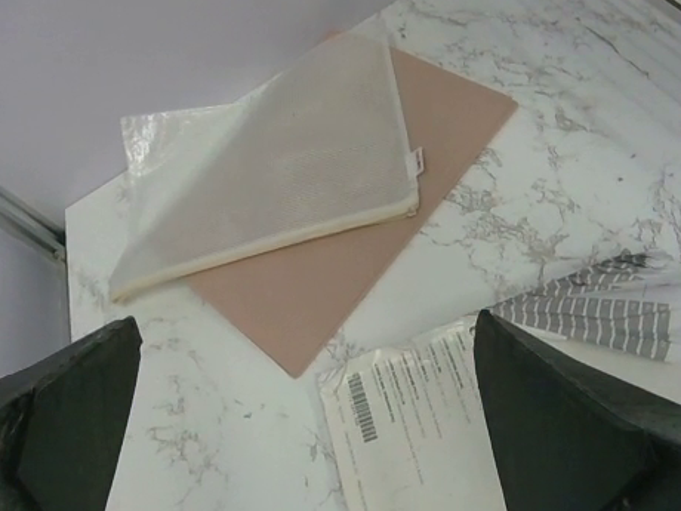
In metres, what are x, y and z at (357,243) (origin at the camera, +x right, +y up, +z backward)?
(0.014, 0.010, -0.500)

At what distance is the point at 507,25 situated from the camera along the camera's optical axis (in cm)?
56.9

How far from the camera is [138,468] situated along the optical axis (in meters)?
0.479

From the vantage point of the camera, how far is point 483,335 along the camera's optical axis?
144 mm

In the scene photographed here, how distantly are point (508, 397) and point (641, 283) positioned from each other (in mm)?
292

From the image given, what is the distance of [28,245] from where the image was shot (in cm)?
69.0

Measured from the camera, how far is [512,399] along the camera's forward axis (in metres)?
0.122

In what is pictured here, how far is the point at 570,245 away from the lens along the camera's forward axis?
1.417 feet

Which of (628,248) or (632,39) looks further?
(632,39)

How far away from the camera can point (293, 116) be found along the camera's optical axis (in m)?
0.596

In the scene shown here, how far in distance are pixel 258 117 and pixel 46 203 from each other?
0.957 feet

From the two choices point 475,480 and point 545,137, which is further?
point 545,137

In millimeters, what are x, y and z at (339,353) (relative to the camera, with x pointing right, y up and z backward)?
(-1, -77, -461)

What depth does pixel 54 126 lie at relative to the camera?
621 millimetres

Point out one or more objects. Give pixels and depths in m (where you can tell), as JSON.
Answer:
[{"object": "pinkish sheet", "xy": [329, 274], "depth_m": 0.496}, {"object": "printed packet", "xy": [421, 419], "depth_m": 0.397}, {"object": "mesh pouch", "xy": [271, 153]}]

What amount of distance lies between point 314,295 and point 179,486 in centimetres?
18.8

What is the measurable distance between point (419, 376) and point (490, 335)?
0.925 feet

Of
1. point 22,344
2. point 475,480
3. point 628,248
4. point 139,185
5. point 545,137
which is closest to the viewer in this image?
point 475,480
